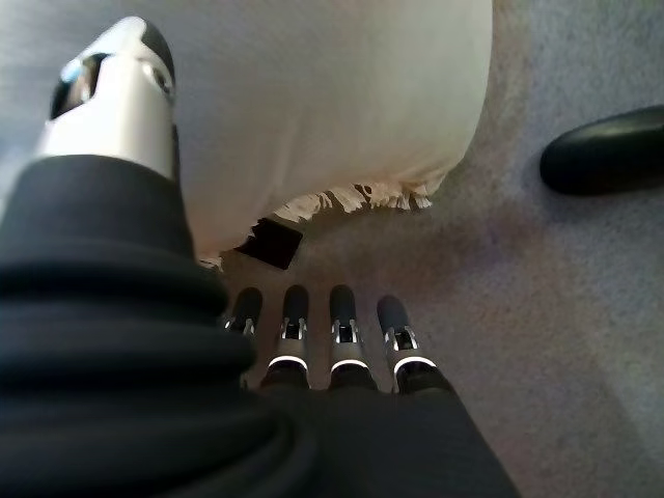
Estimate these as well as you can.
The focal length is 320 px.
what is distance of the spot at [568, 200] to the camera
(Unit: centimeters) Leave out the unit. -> 32.9
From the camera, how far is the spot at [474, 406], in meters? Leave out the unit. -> 0.421
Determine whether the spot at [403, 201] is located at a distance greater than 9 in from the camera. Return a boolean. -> True
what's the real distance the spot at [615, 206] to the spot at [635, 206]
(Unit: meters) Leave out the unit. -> 0.014
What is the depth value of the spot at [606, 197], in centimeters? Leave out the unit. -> 32.0
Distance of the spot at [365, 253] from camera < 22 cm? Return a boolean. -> False
